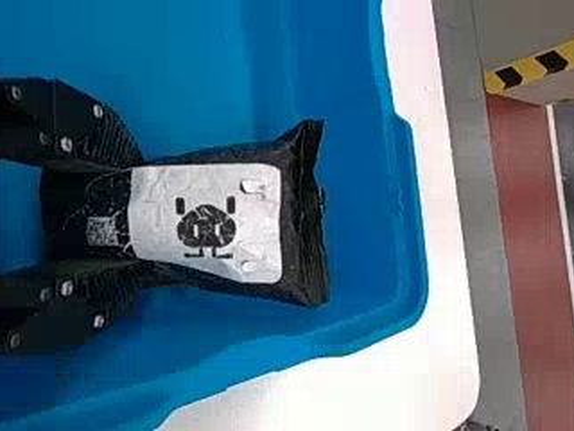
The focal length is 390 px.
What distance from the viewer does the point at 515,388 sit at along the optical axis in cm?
188.1

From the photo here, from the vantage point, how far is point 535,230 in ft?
7.15

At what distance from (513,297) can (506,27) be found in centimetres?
135.7

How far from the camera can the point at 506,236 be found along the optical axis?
1982 mm

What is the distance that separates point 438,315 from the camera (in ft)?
1.15

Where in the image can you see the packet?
(210, 225)

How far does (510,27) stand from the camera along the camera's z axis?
6.544 ft

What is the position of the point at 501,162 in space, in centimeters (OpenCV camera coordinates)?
(109.2, -27.1, 203.0)

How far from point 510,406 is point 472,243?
0.78 meters

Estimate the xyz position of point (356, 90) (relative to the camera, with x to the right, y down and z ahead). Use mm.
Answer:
(42, -77, 241)

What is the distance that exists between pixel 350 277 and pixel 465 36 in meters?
2.12

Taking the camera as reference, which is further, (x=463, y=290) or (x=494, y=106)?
(x=494, y=106)

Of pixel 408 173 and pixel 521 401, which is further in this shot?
pixel 521 401

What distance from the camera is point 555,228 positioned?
233.5cm

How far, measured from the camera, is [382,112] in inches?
9.14

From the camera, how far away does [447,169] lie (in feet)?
1.24

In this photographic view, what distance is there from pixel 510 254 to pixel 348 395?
2.00 m

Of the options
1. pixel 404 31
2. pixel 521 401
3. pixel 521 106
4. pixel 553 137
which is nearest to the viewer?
pixel 404 31
